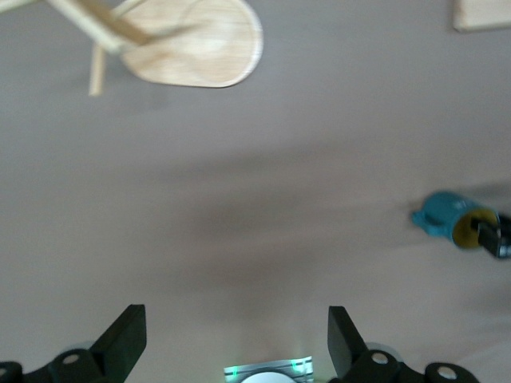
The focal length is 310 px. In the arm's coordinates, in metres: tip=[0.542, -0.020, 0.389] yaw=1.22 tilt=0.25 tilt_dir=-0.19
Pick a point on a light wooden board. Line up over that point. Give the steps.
Light wooden board: at (208, 45)
Spot straight below the gripper: (241, 155)
Error right in the image ≈ -0.045 m
Error up in the image ≈ 0.173 m
Image right, in the arm's axes = (cos(yaw), sin(yaw)) = (cos(1.22), sin(1.22)) = (0.344, 0.939)
Image up, in the arm's axes = (-sin(yaw), cos(yaw)) = (-0.939, 0.344)
Move = error right × image right + error up × image up = -0.045 × (0.344, 0.939) + 0.173 × (-0.939, 0.344) = (-0.178, 0.017) m
Target = tip + move = (0.542, -0.020) + (-0.178, 0.017) = (0.364, -0.003) m
Distance to move = √((-0.178)² + 0.017²) = 0.179 m
Lined up before moving (within 0.02 m)? 0.179 ≥ 0.02, so no
